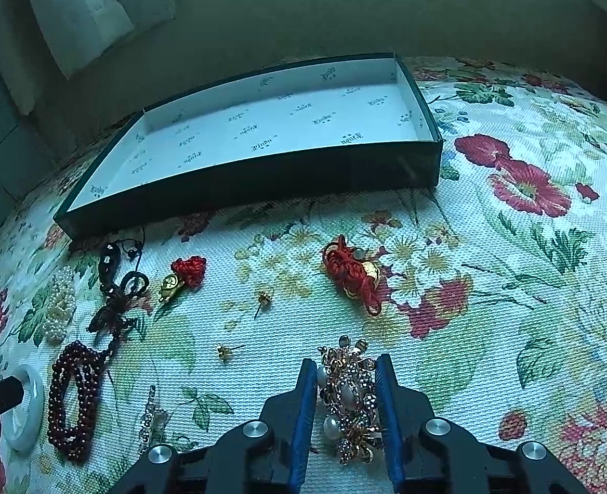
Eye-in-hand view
the thin clip near <151, 417> depth (from camera): 4.8 inches
the point at <542, 226> depth estimate: 6.0 inches
farther from lens, the point at <228, 269> or the point at <318, 426>: the point at <228, 269>
shallower of the point at <540, 306> and the point at <416, 454>: the point at <416, 454>
the point at <606, 239> z distance from camera: 5.3 inches
real distance the thin clip near <151, 417> to the point at <228, 269>: 3.7 inches
the point at <606, 239> to the point at <318, 426> dist: 8.1 inches
the point at <143, 395> distance from lens: 5.6 inches
